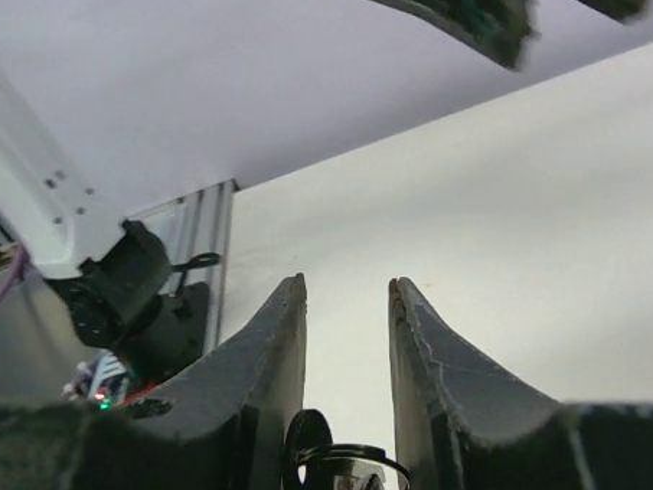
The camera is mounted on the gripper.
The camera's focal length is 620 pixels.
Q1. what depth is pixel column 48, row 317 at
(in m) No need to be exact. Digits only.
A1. 0.73

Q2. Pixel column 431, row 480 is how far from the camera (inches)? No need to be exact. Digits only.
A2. 3

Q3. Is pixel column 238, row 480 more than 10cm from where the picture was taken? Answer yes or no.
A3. no

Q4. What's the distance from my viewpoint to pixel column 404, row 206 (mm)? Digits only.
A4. 649

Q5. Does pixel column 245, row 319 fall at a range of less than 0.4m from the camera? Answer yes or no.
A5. no

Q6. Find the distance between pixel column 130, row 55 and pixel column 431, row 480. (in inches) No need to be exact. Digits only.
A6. 29

